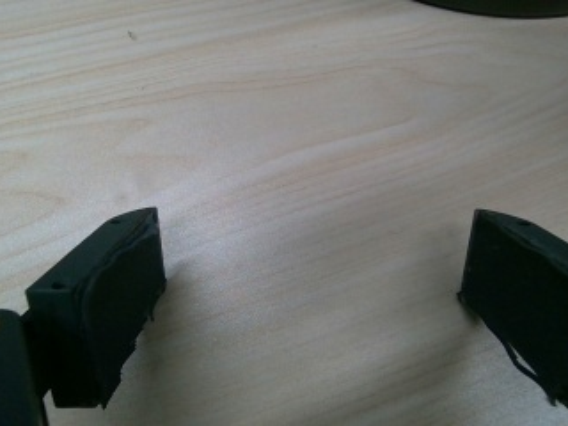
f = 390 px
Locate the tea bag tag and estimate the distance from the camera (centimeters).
The camera can't see the tea bag tag from here.
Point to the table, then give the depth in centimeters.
x=261, y=134, 13.4 cm
